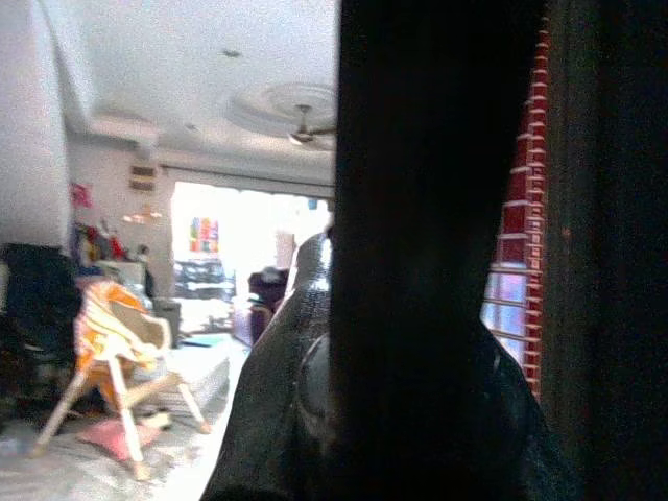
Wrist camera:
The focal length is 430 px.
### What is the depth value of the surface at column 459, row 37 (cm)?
The camera is 4.5cm from the surface at column 459, row 37.

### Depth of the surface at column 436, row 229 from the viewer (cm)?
I'd say 5.2cm.

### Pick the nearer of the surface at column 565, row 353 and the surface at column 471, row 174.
Pretty sure it's the surface at column 471, row 174.

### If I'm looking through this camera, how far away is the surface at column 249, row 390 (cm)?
Looks like 6.3cm.

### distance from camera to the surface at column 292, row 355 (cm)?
Its depth is about 6.2cm.

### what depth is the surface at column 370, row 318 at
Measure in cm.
About 5.7cm from the camera.

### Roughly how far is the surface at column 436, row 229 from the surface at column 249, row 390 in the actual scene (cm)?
It comes to 3.6cm.

